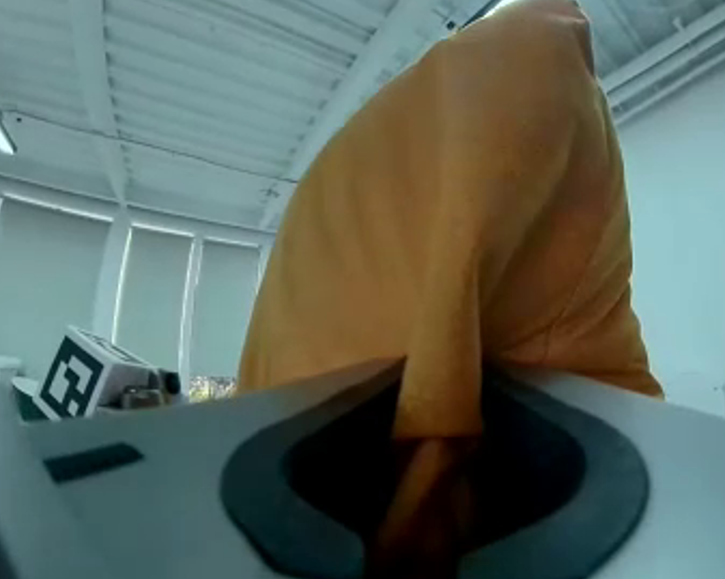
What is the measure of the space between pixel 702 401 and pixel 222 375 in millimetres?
4405

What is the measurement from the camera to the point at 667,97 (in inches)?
50.40

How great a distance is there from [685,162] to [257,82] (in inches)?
115.31

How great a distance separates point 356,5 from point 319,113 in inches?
38.67

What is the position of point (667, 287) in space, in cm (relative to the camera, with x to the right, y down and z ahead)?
(177.5, 10.1, 143.3)

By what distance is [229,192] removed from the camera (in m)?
3.71

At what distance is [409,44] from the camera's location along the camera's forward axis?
156.3 cm

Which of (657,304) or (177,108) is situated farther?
(177,108)

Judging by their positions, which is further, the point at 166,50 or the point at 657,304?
the point at 166,50

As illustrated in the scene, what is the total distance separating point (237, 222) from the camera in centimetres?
416.3

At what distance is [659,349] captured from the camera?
1484 millimetres

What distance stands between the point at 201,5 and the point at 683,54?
2.82 metres

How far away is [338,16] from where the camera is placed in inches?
56.92

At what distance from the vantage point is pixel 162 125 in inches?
96.68

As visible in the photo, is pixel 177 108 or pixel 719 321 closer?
pixel 719 321

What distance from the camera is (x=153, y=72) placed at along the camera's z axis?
185.9 cm

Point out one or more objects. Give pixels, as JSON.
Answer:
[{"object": "pillow", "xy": [427, 394]}]

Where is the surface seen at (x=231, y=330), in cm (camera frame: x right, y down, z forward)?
(-161.7, 53.6, 417.2)
